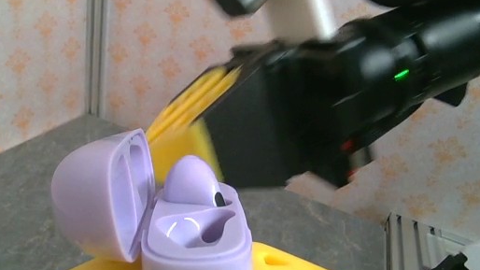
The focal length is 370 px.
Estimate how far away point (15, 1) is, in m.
0.665
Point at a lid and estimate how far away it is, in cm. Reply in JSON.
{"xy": [103, 182], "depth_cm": 6.4}
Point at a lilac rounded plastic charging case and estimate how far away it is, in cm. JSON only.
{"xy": [188, 229], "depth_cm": 7.1}
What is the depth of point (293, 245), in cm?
60.1
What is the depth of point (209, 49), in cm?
77.2
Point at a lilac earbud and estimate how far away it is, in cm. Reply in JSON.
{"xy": [190, 182], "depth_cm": 8.1}
